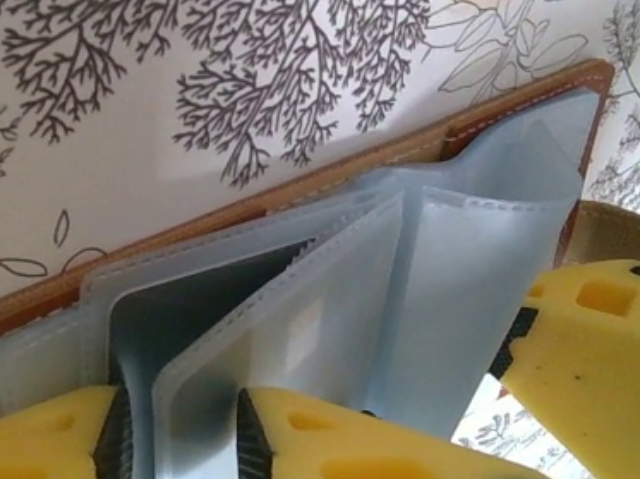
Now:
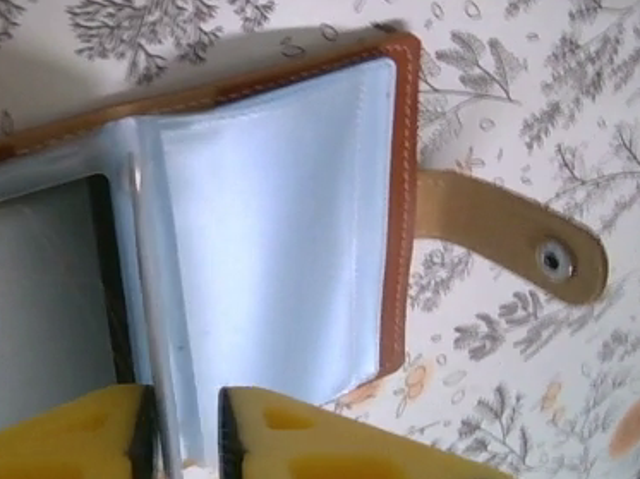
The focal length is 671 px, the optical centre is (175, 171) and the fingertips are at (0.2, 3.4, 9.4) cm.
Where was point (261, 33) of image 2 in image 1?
[373, 134]
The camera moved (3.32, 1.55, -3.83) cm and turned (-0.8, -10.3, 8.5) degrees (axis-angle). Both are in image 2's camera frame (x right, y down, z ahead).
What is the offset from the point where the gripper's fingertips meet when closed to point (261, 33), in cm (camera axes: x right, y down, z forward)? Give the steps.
In image 1: (373, 134)
Lens distortion: small
Without the rotation = (373, 134) rotated by (0.8, 10.3, -8.5) degrees = (504, 81)
Disparity in x = 504 − 261 = 243 px
Pixels from centre = 504 − 175 = 329 px
Depth = (focal length × move right − pixels from centre × move ahead) ÷ disparity = (671 × 3.32 − 329 × (-3.83)) ÷ 243 = (2227.72 − (-1260.07)) ÷ 243 = 3487.79 ÷ 243 = 14.4 cm
Right of the camera = (x − centre x) × depth ÷ focal length = (261 − 175) × 14.4 ÷ 671 = 1.8 cm
Down from the camera = (y − centre y) × depth ÷ focal length = (33 − 171) × 14.4 ÷ 671 = -3.0 cm
Offset = (right, down, depth) − fingertips = (1.8, -3.0, 14.4) − (0.2, 3.4, 9.4) = (1.6, -6.4, 5.0) cm
Between the fingers? no
